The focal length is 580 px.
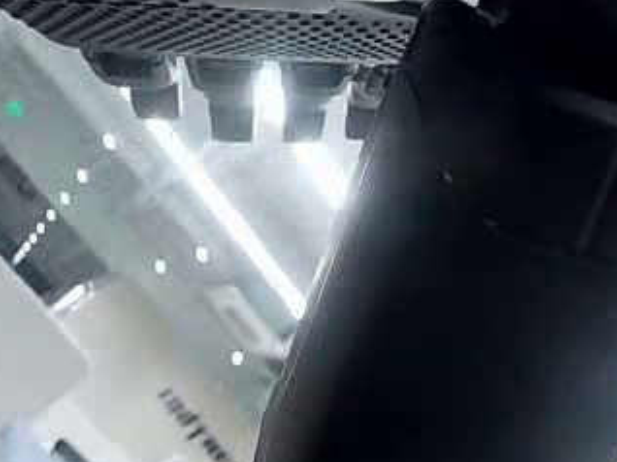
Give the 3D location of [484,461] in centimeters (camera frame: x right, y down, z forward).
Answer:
(1.6, 2.0, 5.1)

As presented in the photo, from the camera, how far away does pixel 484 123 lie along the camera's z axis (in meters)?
0.047

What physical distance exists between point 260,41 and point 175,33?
1.4cm

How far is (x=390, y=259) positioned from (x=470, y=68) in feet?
0.057

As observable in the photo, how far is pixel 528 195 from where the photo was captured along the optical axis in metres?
0.046

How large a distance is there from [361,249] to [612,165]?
0.022 m

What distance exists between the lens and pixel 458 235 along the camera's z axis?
49mm

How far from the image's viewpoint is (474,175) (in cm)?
4.8

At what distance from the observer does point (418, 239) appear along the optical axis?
0.050m

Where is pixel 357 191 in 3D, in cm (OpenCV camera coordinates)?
(0.5, -0.4, 5.5)

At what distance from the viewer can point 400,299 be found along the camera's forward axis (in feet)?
0.167

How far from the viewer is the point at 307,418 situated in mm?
58

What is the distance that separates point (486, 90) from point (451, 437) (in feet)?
0.099

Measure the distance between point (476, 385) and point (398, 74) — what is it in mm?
29

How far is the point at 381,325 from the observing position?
0.052 meters

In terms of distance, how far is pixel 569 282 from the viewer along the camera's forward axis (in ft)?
0.155

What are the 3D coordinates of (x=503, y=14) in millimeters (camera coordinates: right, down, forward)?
(16, -18, 48)
